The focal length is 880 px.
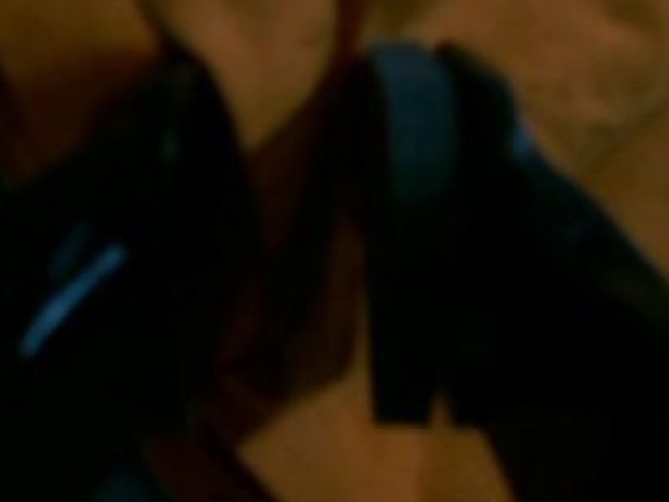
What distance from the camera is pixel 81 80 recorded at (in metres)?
0.116

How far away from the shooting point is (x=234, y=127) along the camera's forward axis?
0.352 ft

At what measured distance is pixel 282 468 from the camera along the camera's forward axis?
0.426ft

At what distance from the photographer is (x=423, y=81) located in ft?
0.304

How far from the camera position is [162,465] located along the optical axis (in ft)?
0.472

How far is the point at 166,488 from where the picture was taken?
151 mm

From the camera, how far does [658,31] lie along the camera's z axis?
0.154m

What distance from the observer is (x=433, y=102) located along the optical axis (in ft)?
0.299

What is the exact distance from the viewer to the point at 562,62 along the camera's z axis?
0.484 ft
